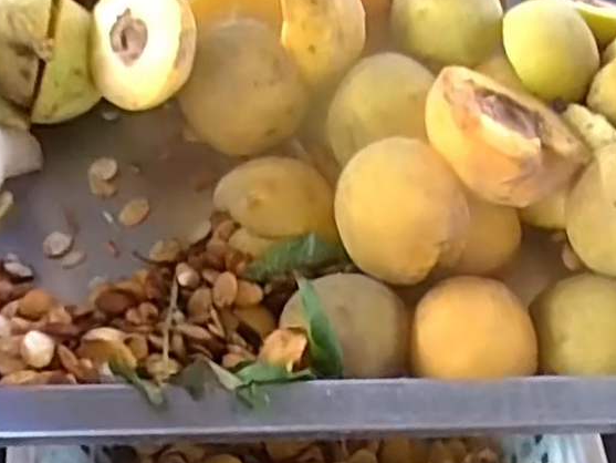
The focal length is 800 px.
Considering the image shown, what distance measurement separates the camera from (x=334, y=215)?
396mm

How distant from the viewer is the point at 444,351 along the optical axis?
1.185 feet

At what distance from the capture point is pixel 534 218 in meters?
0.41

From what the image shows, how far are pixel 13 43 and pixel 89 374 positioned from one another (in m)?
0.17

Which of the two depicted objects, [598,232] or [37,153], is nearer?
[598,232]

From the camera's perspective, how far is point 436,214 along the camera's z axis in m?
0.36

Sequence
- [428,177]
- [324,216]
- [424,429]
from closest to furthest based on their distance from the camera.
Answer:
[424,429] → [428,177] → [324,216]

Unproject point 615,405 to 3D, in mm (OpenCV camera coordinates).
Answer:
(127, 72, 321)

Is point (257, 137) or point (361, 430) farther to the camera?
point (257, 137)

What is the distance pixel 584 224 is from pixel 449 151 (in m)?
0.07

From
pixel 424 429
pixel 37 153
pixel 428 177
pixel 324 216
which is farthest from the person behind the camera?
pixel 37 153

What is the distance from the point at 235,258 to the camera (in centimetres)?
39.6

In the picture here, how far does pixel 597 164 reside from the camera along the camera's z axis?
14.43 inches

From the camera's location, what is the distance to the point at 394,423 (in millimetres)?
321

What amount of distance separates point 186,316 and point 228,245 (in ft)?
0.14

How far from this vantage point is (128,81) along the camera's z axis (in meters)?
0.40

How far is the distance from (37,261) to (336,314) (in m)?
0.16

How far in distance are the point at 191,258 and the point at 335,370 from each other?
0.328 ft

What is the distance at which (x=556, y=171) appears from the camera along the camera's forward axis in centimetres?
36.4

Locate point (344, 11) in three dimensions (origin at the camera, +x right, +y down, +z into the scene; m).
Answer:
(0.019, -0.109, 0.405)

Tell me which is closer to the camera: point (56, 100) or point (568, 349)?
point (568, 349)

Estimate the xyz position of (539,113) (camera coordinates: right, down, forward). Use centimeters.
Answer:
(11.2, -5.7, 38.6)

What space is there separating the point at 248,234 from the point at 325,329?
74 mm
